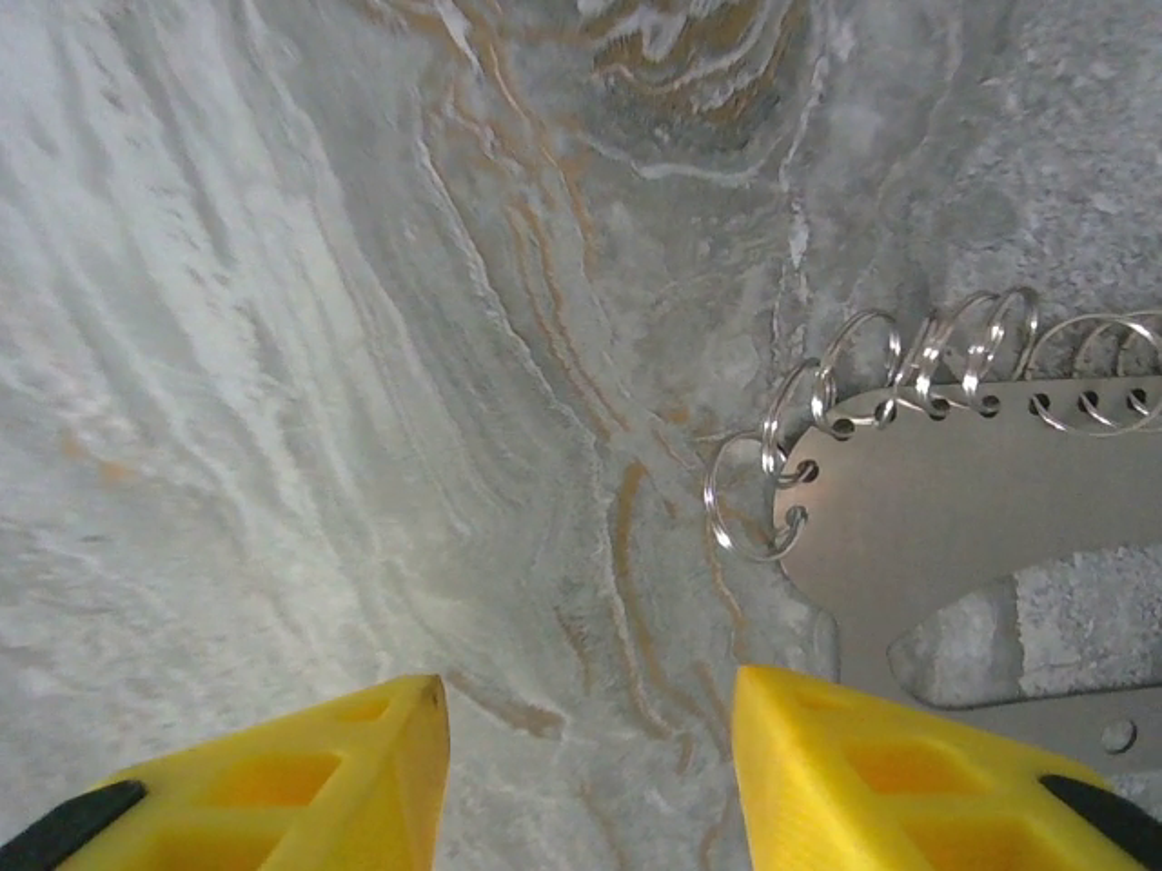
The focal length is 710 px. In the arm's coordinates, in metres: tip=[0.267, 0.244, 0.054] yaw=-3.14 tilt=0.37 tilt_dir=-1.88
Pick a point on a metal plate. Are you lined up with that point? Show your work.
Metal plate: at (926, 508)
Spot straight below the gripper: (567, 617)
Error right in the picture ≈ 0.068 m
Error up in the picture ≈ 0.017 m
Picture right, in the arm's axes = (cos(yaw), sin(yaw)) = (cos(-3.14), sin(-3.14)) = (-1.000, -0.002)
Picture up, in the arm's axes = (-sin(yaw), cos(yaw)) = (0.002, -1.000)
Move = error right × picture right + error up × picture up = 0.068 × (-1.000, -0.002) + 0.017 × (0.002, -1.000) = (-0.068, -0.017) m
New position = tip + move = (0.267, 0.244) + (-0.068, -0.017) = (0.199, 0.227) m
Length of the move = √((-0.068)² + (-0.017)²) = 0.070 m
Lined up (within 0.02 m)? 0.070 ≥ 0.02, so no
